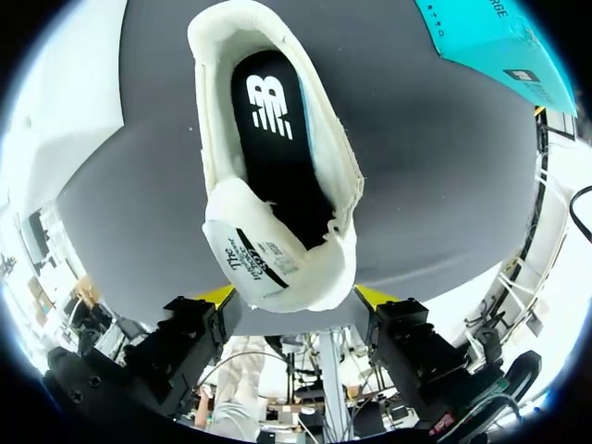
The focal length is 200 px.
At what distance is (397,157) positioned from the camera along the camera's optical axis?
18.8 centimetres

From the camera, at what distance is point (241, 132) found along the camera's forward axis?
0.480ft

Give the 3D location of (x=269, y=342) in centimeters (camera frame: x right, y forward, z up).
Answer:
(-13.4, 82.9, -62.4)

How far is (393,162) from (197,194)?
222 millimetres

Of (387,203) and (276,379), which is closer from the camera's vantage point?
(387,203)

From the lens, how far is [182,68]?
0.139 m

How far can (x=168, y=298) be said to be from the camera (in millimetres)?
280

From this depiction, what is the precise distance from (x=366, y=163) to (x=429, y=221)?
0.418ft

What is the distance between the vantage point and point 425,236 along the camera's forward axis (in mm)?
231

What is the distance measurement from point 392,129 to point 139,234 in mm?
361

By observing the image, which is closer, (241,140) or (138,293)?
(241,140)

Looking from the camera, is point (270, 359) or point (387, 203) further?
point (270, 359)

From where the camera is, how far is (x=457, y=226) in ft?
0.743

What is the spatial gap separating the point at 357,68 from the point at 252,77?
10.7 cm

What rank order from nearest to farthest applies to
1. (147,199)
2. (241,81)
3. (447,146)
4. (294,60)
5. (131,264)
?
(294,60)
(241,81)
(447,146)
(147,199)
(131,264)

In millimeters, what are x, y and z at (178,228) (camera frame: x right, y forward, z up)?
(-151, 220, -13)

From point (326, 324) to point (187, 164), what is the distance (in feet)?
1.052

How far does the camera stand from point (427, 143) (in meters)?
0.180

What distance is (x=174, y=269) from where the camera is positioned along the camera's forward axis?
249 millimetres

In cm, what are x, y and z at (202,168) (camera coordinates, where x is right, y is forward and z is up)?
(-10.2, 19.0, 5.3)

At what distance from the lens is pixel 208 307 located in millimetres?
76

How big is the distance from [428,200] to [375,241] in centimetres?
9.1

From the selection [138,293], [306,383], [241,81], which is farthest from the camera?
[306,383]
